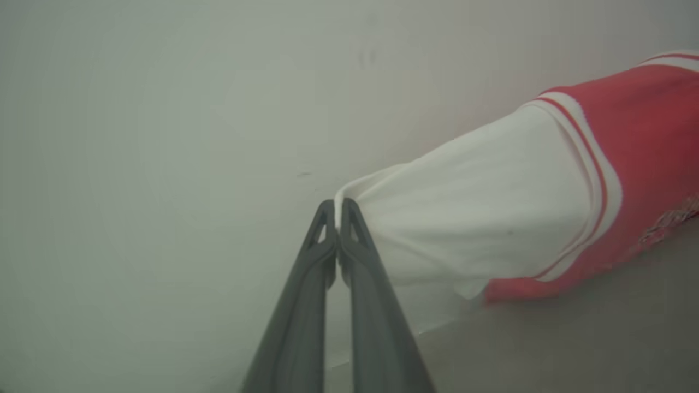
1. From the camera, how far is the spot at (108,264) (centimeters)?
34
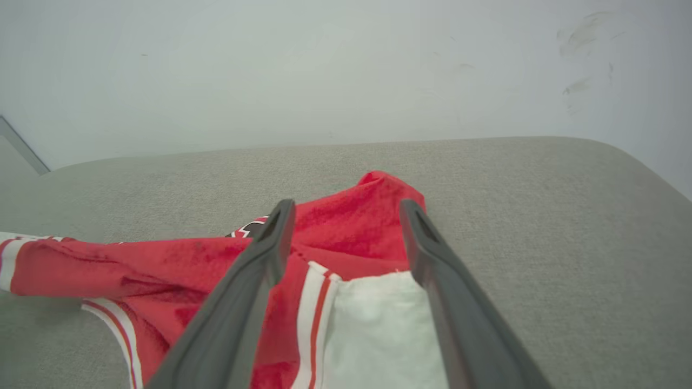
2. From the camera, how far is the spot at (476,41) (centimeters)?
46
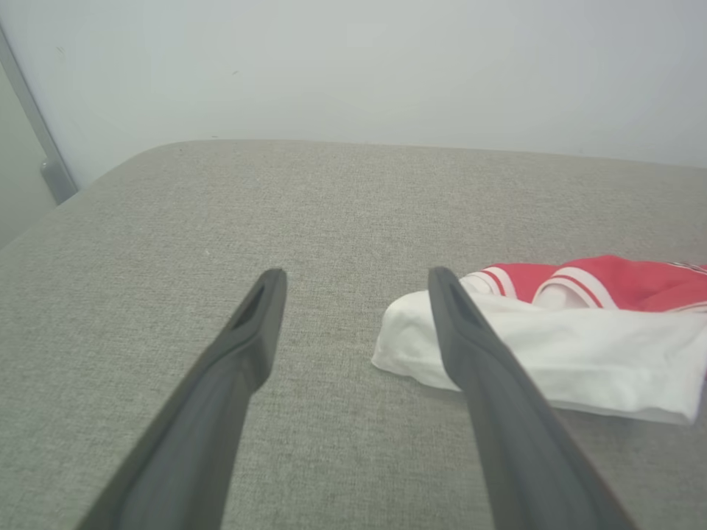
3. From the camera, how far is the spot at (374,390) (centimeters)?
19
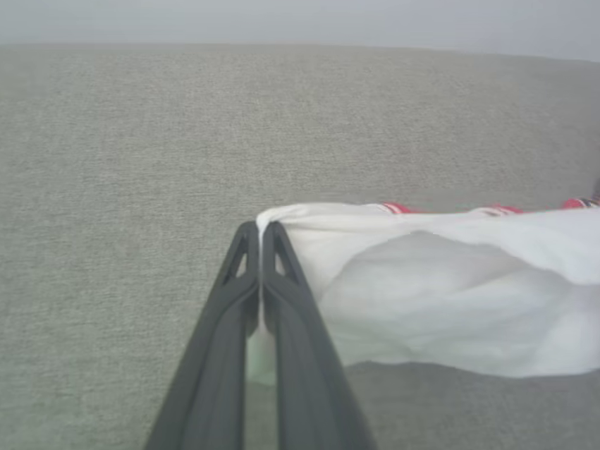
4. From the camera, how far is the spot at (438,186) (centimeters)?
24
